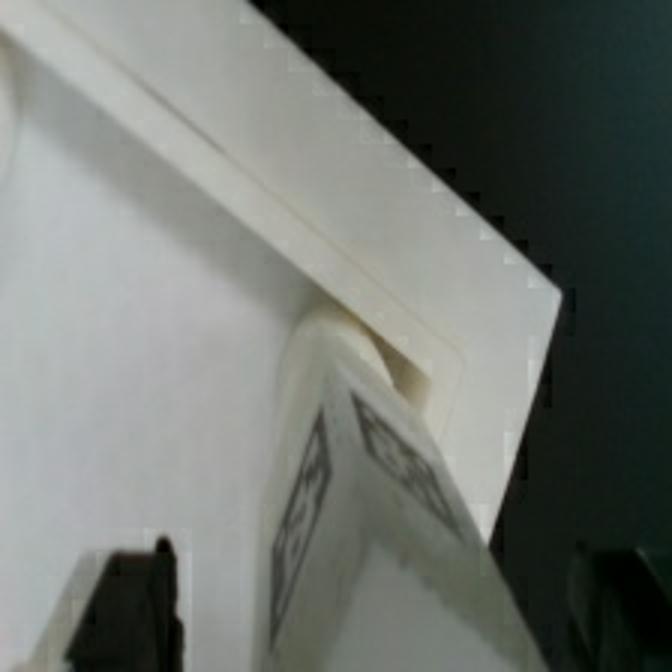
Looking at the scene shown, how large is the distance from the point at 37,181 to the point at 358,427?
0.107 meters

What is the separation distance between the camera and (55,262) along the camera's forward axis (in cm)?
13.6

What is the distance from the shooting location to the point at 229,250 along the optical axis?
141 mm

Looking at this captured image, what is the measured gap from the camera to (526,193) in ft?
0.495

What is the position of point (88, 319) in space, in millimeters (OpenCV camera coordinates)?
(-74, -2, 139)

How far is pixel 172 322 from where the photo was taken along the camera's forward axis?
14.2 centimetres

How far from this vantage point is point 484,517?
13.3 cm

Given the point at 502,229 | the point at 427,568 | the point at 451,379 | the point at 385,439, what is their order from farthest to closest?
the point at 502,229 > the point at 451,379 > the point at 385,439 > the point at 427,568

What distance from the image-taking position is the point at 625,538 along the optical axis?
17.0cm

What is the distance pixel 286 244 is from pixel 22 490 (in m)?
0.094

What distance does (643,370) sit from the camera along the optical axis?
0.535 ft

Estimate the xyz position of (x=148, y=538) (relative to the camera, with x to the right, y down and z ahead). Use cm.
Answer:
(-6.0, 3.7, 14.8)

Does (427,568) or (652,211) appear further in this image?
(652,211)

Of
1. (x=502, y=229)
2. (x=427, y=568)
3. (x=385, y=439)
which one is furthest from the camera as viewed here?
(x=502, y=229)

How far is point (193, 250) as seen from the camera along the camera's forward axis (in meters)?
0.140

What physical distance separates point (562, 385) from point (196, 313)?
0.120 meters

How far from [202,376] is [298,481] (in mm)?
63

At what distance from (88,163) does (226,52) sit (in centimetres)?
5.1

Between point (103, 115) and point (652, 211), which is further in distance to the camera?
point (652, 211)

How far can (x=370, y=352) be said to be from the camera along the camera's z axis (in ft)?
0.412

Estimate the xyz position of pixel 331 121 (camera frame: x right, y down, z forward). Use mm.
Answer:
(-2, -29, 115)

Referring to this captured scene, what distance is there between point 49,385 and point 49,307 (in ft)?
0.043

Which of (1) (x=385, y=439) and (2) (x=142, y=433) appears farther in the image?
(2) (x=142, y=433)
